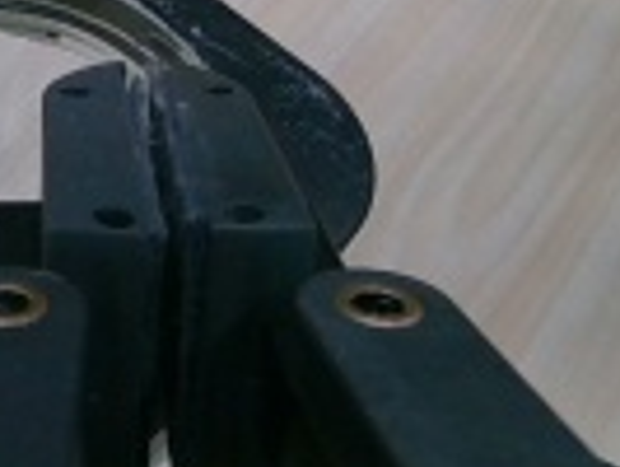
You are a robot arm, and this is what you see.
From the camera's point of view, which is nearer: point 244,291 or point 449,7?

point 244,291

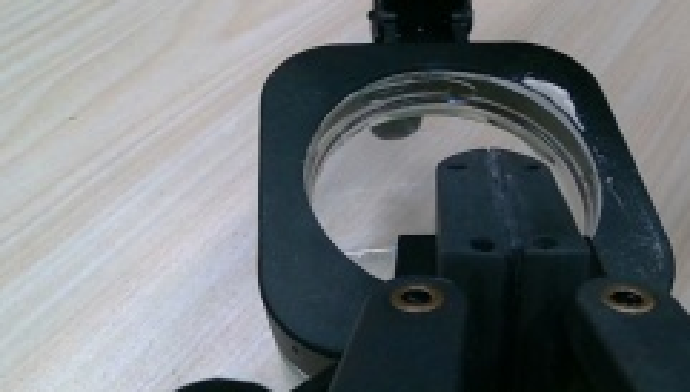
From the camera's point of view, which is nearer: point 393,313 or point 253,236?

point 393,313

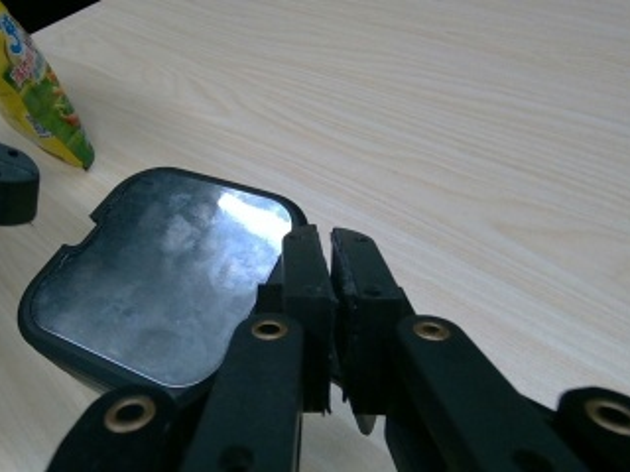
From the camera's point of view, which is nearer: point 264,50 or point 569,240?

point 569,240

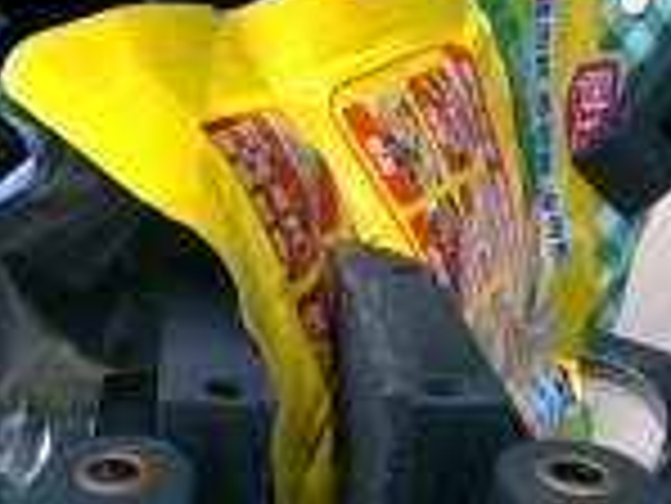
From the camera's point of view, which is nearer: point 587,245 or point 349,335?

point 349,335

